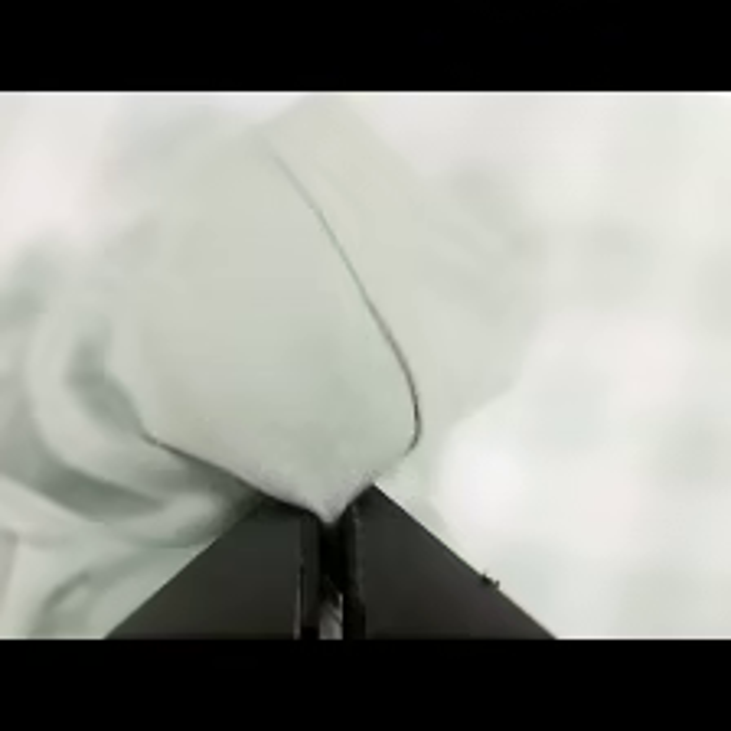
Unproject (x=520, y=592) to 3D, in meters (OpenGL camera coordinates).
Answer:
(0.090, -0.108, -0.394)

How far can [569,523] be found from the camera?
40.3 cm

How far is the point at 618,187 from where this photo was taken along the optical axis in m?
0.385

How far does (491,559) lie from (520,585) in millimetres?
21

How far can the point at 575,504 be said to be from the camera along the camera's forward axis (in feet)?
1.323

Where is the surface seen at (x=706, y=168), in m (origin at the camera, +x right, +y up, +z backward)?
(0.184, 0.106, -0.395)

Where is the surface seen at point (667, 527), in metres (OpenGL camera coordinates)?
(0.173, -0.079, -0.415)

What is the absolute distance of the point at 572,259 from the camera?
38.3 centimetres

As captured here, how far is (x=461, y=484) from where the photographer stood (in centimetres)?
39.0

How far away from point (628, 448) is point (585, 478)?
0.092 feet

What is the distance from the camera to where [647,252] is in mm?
397

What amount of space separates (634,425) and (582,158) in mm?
140

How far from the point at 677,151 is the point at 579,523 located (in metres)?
0.193

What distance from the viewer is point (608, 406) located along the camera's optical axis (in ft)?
1.331

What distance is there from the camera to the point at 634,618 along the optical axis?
1.350 ft

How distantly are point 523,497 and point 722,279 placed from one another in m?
0.156

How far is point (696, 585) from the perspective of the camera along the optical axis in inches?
16.52

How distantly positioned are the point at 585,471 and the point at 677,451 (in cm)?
5.4
